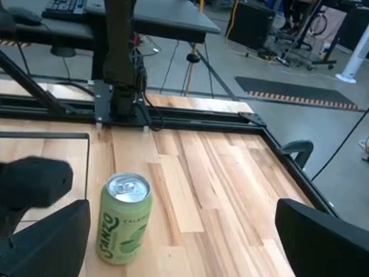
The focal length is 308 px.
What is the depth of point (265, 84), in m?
3.579
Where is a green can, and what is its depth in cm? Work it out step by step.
Location: (125, 217)
Edge pixels: (99, 216), (147, 221)
Apparent span = √((147 − 99)² + (221 − 216)²) = 48 px
True span ≈ 6.0 cm
Distance from the camera = focal length × true span / apparent span = 308 × 6.0 / 48 = 38.5 cm
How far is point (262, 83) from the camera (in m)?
3.588
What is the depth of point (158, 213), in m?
0.513
